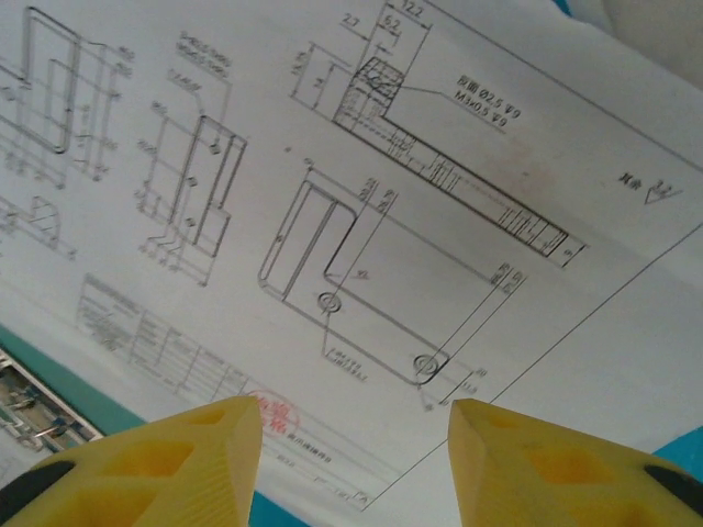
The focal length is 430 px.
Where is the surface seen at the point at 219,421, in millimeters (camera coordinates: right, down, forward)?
(-24, 29, 78)

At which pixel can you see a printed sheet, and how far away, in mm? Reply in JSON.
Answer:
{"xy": [417, 165], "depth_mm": 109}

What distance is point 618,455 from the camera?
0.066 meters

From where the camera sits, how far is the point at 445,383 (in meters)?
0.139

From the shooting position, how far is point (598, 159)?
0.310ft

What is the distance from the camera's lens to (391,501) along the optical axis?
17.9cm

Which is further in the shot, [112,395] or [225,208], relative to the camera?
[112,395]

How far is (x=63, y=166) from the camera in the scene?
15.3cm

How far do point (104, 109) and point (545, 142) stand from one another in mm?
129

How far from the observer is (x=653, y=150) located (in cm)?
9.0

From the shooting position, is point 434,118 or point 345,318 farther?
point 345,318

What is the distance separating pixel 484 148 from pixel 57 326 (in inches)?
8.22

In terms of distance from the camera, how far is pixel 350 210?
0.398 ft

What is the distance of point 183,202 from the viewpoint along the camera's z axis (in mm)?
141

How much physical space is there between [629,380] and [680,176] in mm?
57

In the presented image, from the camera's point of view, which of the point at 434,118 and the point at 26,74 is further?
the point at 26,74

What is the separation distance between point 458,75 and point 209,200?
84 mm

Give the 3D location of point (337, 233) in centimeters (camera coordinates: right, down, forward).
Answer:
(-0.3, -0.9, 12.7)
